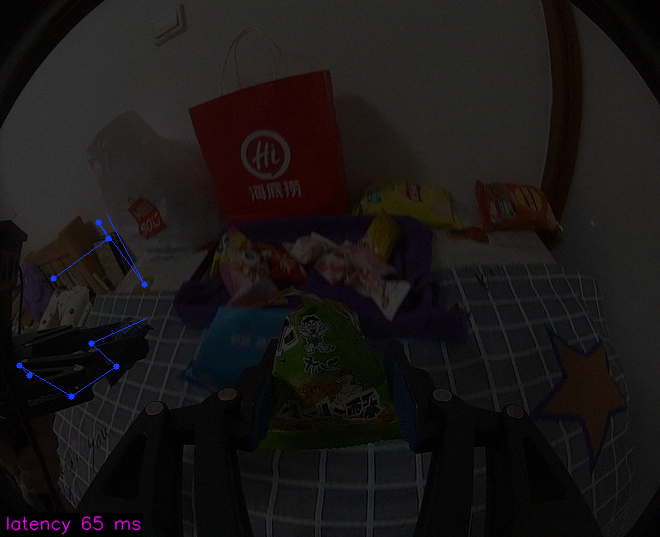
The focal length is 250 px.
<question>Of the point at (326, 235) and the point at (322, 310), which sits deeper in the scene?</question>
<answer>The point at (326, 235), it's more distant.</answer>
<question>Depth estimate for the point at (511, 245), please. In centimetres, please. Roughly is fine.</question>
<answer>Close to 37 centimetres.</answer>
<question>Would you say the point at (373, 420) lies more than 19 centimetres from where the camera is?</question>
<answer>No</answer>
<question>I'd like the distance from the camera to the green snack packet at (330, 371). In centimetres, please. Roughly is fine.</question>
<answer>That's 10 centimetres.</answer>
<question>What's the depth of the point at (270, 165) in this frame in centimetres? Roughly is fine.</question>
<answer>The depth is 36 centimetres.</answer>
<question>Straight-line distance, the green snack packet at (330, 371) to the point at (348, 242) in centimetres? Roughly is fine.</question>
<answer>Close to 30 centimetres.</answer>
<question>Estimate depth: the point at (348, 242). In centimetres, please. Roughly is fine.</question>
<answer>Estimated at 38 centimetres.</answer>
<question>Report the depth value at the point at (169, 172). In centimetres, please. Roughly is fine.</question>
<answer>Close to 35 centimetres.</answer>
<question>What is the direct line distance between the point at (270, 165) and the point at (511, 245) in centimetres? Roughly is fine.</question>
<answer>Estimated: 43 centimetres.</answer>
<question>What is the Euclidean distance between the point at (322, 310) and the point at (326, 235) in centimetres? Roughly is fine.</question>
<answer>Roughly 33 centimetres.</answer>
